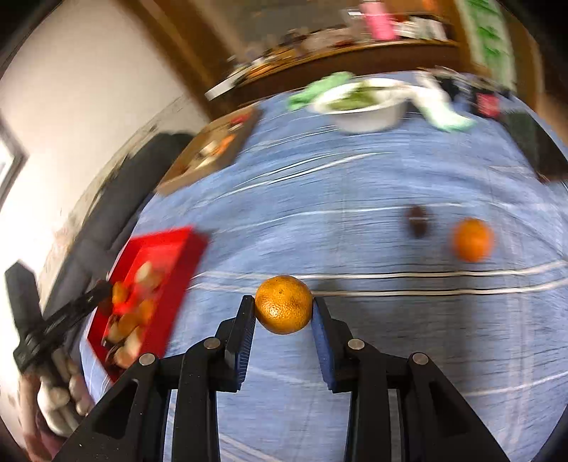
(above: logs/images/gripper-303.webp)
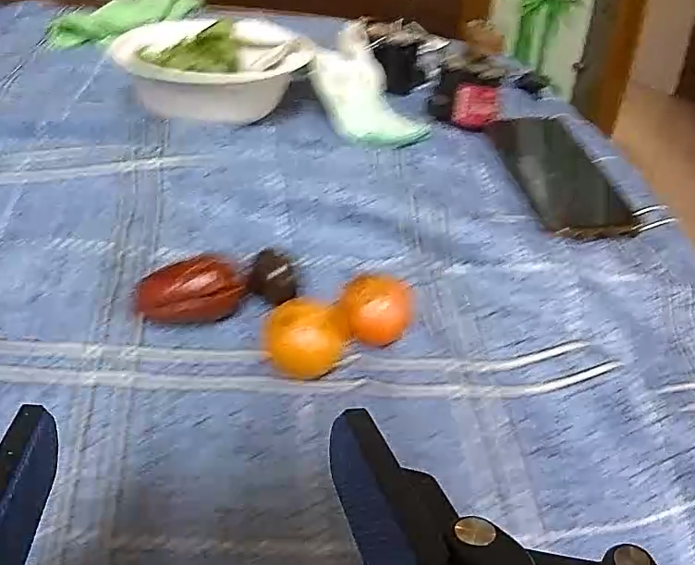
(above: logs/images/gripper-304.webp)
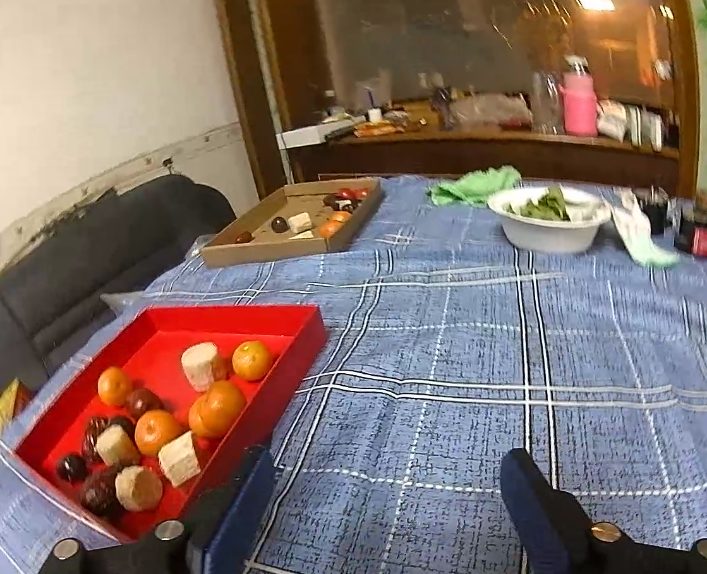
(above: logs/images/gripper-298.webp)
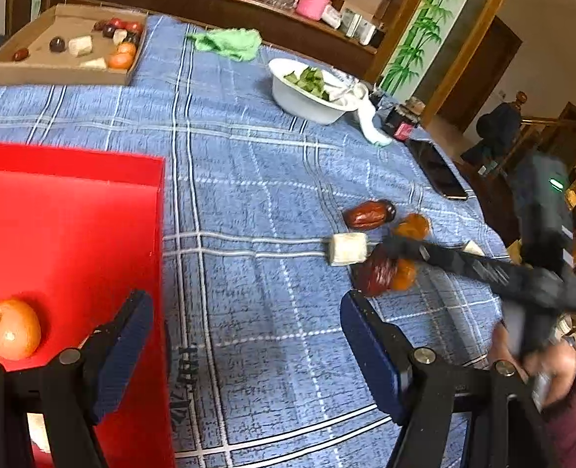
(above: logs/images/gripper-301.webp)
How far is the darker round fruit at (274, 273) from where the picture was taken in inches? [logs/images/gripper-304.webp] Roughly 10.0 inches
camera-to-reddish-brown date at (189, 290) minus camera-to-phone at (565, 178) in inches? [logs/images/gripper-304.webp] Roughly -6.5 inches
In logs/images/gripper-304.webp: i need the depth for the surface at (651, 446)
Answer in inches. Roughly 8.8 inches
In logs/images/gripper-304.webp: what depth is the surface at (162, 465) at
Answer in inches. Roughly 7.4 inches
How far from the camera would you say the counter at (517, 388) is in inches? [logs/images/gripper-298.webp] Roughly 9.6 inches
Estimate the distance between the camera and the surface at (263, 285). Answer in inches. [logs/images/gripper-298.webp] Roughly 18.8 inches
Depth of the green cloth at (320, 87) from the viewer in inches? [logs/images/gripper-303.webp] Roughly 16.2 inches
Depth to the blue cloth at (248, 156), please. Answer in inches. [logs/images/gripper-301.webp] Roughly 12.6 inches
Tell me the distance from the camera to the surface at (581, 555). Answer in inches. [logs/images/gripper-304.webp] Roughly 7.4 inches
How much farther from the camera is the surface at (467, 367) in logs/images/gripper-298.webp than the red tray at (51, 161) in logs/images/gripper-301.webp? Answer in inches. 3.6 inches
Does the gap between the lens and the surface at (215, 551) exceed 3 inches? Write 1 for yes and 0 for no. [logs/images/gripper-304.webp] 1
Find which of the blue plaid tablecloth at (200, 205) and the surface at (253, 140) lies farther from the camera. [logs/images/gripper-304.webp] The surface at (253, 140)
